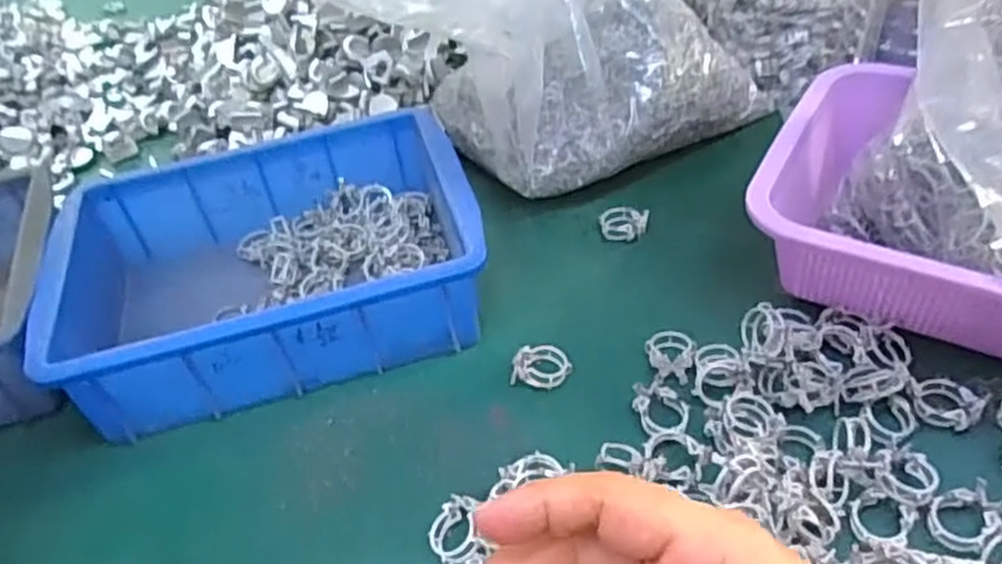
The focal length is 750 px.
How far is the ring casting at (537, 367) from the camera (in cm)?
43.1
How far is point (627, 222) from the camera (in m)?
0.505
